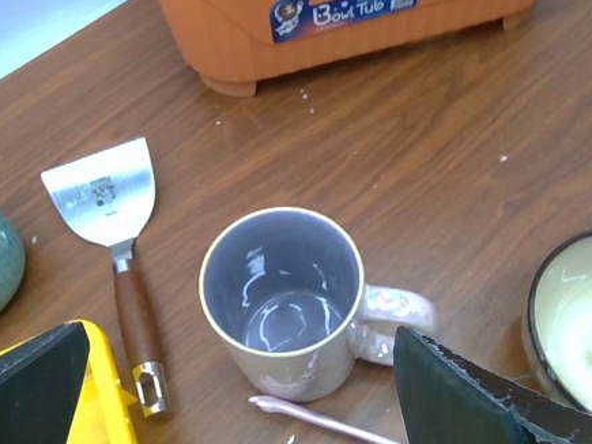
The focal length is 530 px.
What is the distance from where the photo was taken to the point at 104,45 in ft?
1.815

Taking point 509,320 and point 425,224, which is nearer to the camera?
point 509,320

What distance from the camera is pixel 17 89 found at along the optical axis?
0.534 m

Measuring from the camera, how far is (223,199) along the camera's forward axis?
442mm

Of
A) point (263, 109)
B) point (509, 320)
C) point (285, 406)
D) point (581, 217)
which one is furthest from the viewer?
point (263, 109)

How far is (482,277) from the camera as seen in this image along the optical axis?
388 mm

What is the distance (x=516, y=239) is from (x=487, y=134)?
0.099 m

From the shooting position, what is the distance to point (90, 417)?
13.99 inches

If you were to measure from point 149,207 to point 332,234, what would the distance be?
0.202 m

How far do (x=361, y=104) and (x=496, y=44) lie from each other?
13.9 cm

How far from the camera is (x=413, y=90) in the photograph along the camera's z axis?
1.584 feet

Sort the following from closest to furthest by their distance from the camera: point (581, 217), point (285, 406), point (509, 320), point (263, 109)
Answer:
point (285, 406)
point (509, 320)
point (581, 217)
point (263, 109)

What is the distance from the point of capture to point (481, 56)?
495mm

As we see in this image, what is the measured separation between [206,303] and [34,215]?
0.858 feet

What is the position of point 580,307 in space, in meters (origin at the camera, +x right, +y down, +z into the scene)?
(0.186, 0.056, 0.352)

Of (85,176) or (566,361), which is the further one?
(85,176)

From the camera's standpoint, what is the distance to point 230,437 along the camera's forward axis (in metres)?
0.345

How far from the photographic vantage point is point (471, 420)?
95mm

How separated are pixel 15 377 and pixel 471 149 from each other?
0.408m

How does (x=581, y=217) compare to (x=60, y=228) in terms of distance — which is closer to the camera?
(x=581, y=217)

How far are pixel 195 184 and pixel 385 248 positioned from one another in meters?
0.169

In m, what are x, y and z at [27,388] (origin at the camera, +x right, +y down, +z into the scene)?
(-0.056, 0.035, 0.105)

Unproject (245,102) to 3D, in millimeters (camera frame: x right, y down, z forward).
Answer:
(-47, -109, 494)
